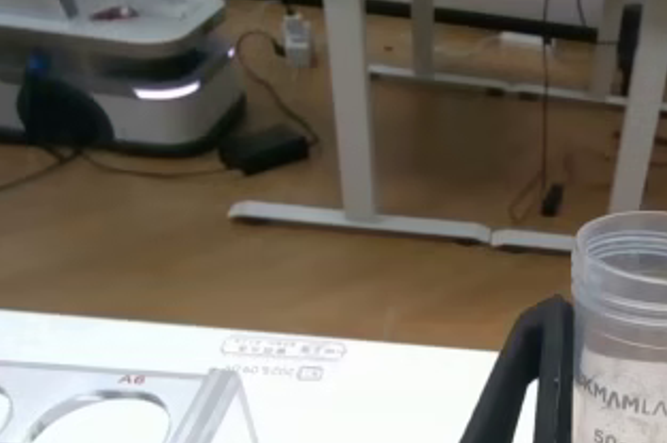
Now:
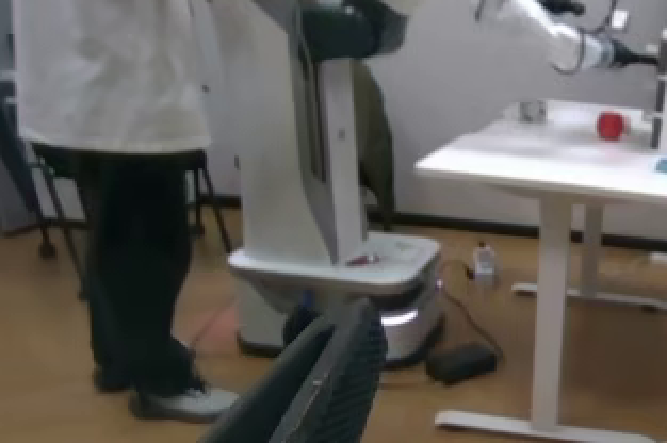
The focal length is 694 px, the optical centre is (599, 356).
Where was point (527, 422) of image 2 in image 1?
[340, 212]
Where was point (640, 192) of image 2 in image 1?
out of view
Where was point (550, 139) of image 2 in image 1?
out of view
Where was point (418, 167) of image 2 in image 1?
out of view
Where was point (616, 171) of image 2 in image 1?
out of view
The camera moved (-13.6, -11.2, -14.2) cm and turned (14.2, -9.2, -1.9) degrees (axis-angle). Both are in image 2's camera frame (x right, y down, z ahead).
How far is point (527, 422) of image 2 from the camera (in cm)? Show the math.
Same point in image 1: (340, 212)
Lens distortion: small
Corrected for the turn = (340, 212) rotated by (-14.2, 9.2, 1.9) degrees = (467, 383)
Shift in x = 467 − 527 = -60 px
Pixels from centre = 467 − 599 = -132 px
Depth = (focal length × move right − pixels from centre × move ahead) ÷ shift = (694 × (-13.6) − (-132) × (-14.2)) ÷ (-60) = (-9438.4 − 1874.4) ÷ (-60) = -11312.8 ÷ (-60) = 188.5 cm
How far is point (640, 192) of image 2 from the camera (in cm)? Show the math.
Same point in image 1: out of view, so can't triangulate
Depth by eye ≈ 144.2 cm
